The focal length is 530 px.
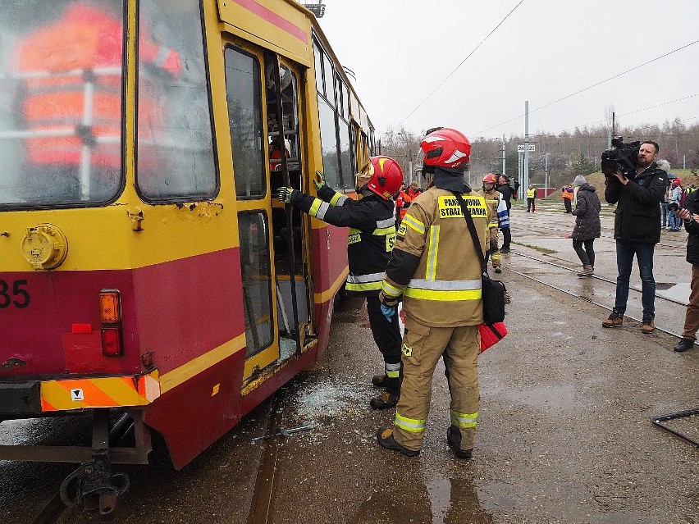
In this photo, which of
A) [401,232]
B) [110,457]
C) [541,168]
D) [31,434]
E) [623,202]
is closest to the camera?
[110,457]

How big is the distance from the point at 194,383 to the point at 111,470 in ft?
1.80

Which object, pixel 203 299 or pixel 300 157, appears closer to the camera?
pixel 203 299

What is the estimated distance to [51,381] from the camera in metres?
2.44

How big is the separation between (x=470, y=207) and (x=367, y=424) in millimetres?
1809

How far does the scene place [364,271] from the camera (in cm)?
429

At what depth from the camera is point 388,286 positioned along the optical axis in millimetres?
3438

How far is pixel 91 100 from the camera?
8.01 ft

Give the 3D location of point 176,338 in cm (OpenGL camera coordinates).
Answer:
(-86, -38, -267)

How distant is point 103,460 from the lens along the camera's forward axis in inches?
100

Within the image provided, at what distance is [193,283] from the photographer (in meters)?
2.80

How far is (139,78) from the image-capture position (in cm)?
251

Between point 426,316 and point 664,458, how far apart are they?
5.88ft

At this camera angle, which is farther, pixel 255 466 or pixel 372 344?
pixel 372 344

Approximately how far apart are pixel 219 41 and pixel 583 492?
11.1 feet

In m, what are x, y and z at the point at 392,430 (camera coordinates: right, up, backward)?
(0.30, -1.16, -3.66)

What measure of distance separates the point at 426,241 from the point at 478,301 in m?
0.53

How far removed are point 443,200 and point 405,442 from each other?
157cm

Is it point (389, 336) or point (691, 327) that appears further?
point (691, 327)

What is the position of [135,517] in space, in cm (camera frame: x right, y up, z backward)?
(-116, -139, -291)

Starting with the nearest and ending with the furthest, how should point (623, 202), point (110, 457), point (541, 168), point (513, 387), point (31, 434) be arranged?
1. point (110, 457)
2. point (31, 434)
3. point (513, 387)
4. point (623, 202)
5. point (541, 168)

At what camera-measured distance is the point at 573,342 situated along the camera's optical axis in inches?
231

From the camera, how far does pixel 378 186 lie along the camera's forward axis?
4164 mm
